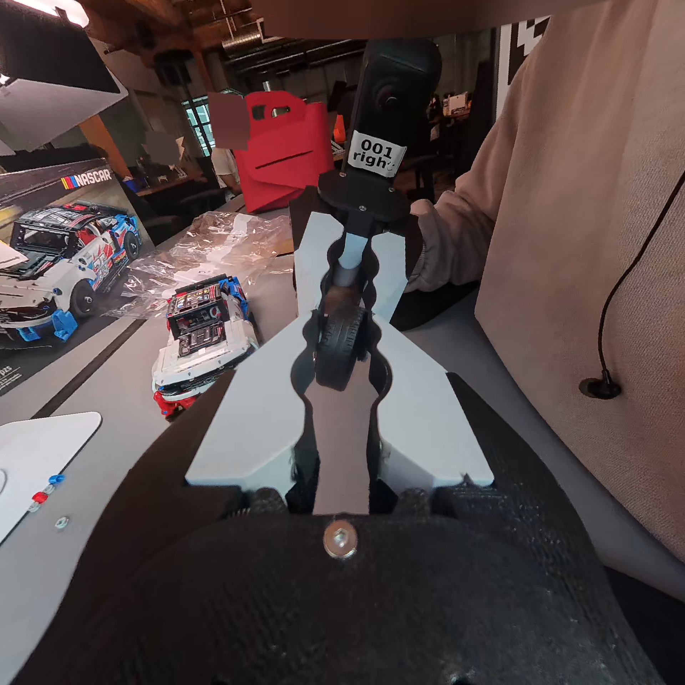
Can you tell if the point at (589,365) is closer to the camera than the point at (264,177)? Answer yes or no. -> Yes.
Can you tell if the point at (80,44) is closer to the camera than the point at (367,263)? Answer yes or no. -> No.
Can you tell if the point at (487,340) is closer to the camera than the point at (321,280)? Answer yes or no. -> No.
